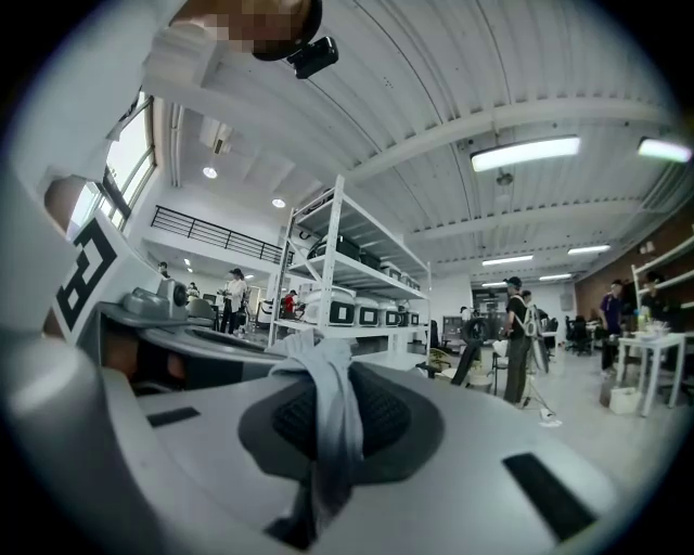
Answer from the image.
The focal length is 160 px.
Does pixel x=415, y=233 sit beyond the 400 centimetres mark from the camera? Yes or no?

No

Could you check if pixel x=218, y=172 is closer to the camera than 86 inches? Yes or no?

No

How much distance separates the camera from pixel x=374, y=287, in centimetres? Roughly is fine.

172

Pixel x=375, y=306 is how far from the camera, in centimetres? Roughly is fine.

141

